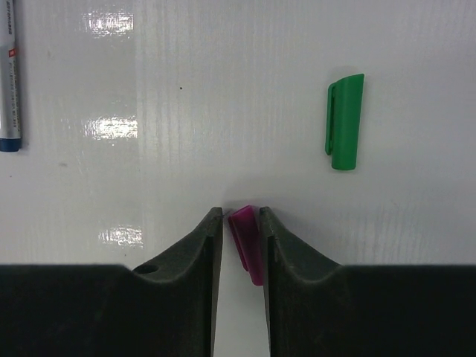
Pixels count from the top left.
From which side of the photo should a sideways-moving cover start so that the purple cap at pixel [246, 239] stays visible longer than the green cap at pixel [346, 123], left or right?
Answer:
right
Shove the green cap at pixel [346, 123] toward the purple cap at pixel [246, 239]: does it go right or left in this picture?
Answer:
left
